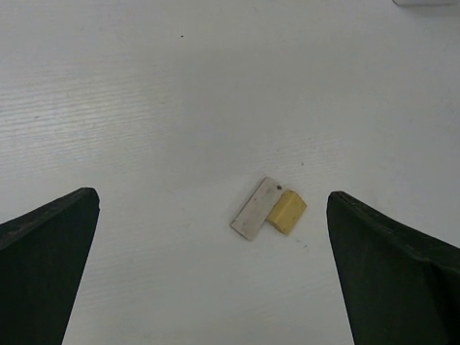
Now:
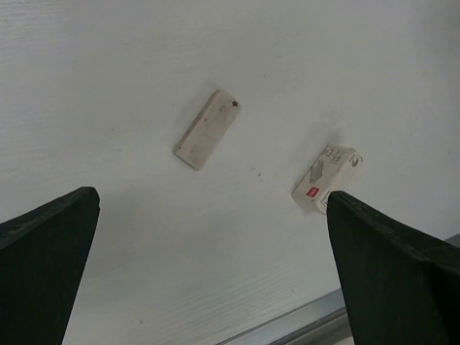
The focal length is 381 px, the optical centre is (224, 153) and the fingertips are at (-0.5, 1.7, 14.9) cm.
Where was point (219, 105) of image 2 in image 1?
[266, 187]
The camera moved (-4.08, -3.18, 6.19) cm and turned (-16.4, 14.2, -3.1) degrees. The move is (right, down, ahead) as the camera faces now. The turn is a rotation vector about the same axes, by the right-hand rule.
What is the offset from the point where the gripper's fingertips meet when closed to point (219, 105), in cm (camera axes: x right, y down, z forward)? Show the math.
In image 1: (266, 187)
Lens distortion: small
With the camera's turn undone = (266, 187) rotated by (16.4, -14.2, 3.1) degrees = (171, 76)
Disparity in x = 171 - 219 = -48 px
Pixels from centre = 171 - 224 = -53 px
Depth = (focal length * move right - pixels from centre * move ahead) / disparity = (381 * (-4.08) - (-53) * 6.19) / (-48) = (-1554.48 - (-328.07)) / (-48) = -1226.41 / (-48) = 25.6 cm
Right of the camera = (x - centre x) * depth / focal length = (219 - 224) * 25.6 / 381 = -0.3 cm
Down from the camera = (y - centre y) * depth / focal length = (105 - 153) * 25.6 / 381 = -3.2 cm
From the fingertips = (right, down, depth) - fingertips = (-0.3, -3.2, 25.6) - (-0.5, 1.7, 14.9) = (0.2, -4.9, 10.7) cm
Between the fingers? no
